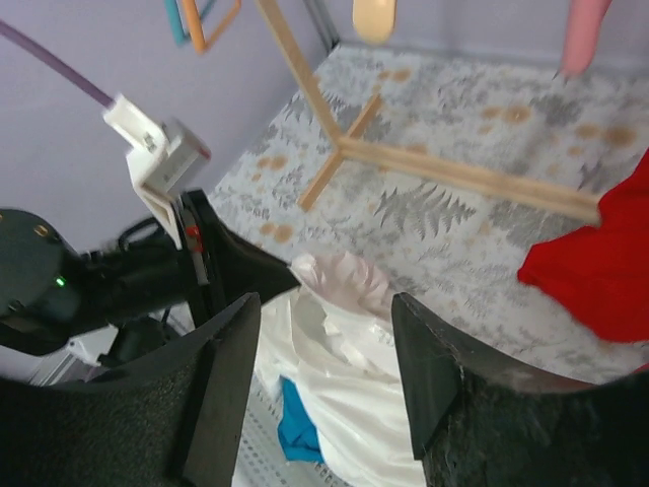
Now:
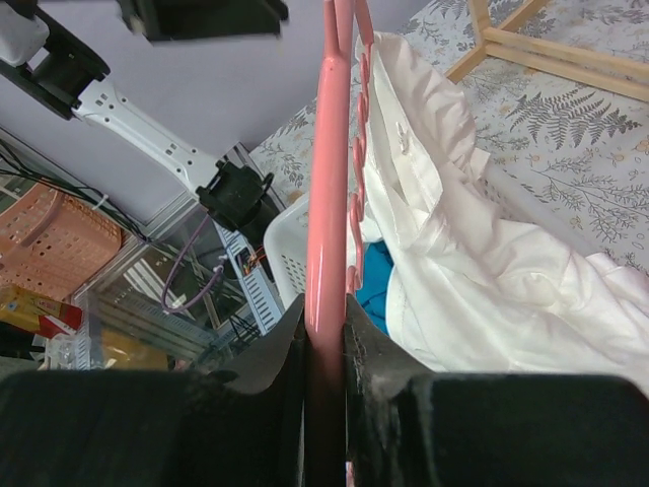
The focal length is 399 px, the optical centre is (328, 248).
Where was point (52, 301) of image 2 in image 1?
out of view
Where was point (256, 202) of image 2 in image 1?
[159, 348]
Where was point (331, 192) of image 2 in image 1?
moved
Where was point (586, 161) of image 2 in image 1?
[446, 249]
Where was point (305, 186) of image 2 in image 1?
hidden
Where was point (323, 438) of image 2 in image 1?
moved
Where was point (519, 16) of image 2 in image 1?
[362, 122]
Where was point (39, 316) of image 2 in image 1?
out of view
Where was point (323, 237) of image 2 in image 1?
moved
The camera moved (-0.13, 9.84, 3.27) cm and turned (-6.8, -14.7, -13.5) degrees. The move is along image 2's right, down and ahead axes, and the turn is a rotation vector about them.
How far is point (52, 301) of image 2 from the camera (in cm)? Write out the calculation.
Same point in image 1: out of view, so can't triangulate
Estimated depth ≈ 77.9 cm
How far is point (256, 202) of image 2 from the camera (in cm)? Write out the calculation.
Same point in image 1: (159, 348)
Lens distortion: small
With the camera's turn undone = (159, 348) rotated by (6.8, 14.7, 13.5) degrees = (260, 267)
Parallax in y = 267 - 202 = 65 px
Pixels from centre = 267 - 248 = 19 px
Depth = (focal length · move down - pixels from centre · move ahead) / parallax = (399 · 9.84 - 19 · 3.27) / 65 = (3926.16 - 62.13) / 65 = 3864.03 / 65 = 59.4 cm
